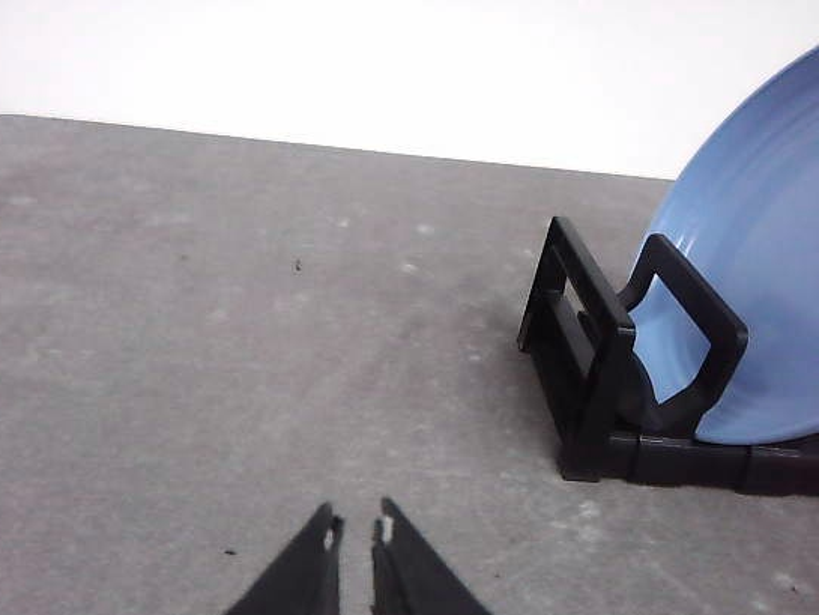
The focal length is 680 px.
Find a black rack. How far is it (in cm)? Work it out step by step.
Position in the image: (619, 435)
Edges: (663, 485), (681, 254)
Size in the image = √((681 − 663)² + (485 − 254)²) = 232 px
Real size ≈ 11.3 cm
Distance = focal length × real size / size in the image = 680 × 11.3 / 232 = 33.1 cm
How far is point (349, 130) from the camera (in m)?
0.70
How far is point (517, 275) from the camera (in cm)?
48.9
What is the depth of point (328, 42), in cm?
65.4
